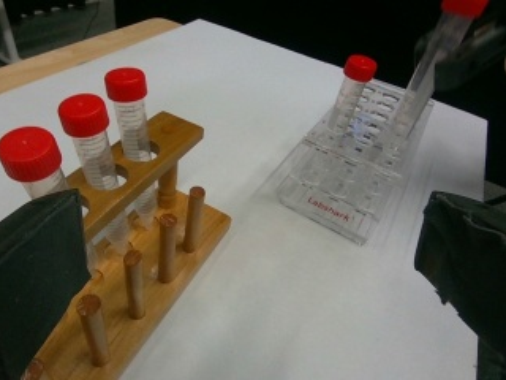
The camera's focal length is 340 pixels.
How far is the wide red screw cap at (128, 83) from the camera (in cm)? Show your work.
True size ~ 2.0 cm
Edges: (105, 88), (144, 81)
Size in the image = sqrt((144 - 105)**2 + (88 - 81)**2) = 40 px
Distance from the camera = focal length * true size / size in the image = 340 * 2.0 / 40 = 17.0 cm
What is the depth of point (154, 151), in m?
0.219
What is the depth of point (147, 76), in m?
0.456
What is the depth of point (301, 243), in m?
0.282
